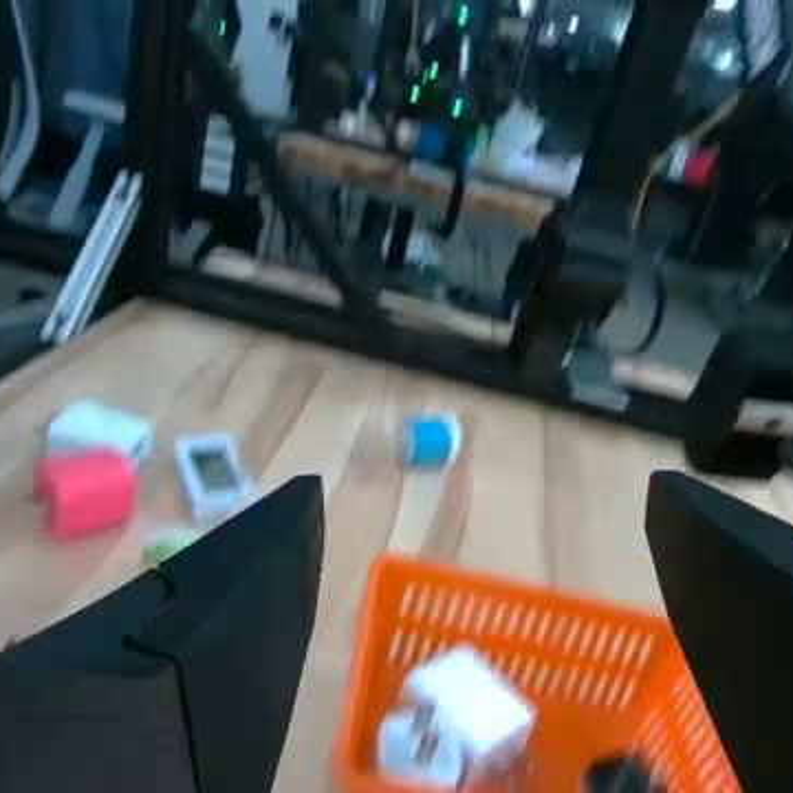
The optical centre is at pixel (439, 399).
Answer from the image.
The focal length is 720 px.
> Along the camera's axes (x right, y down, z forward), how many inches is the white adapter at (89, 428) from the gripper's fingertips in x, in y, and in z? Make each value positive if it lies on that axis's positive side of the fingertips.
[-8.2, 0.2, 11.8]
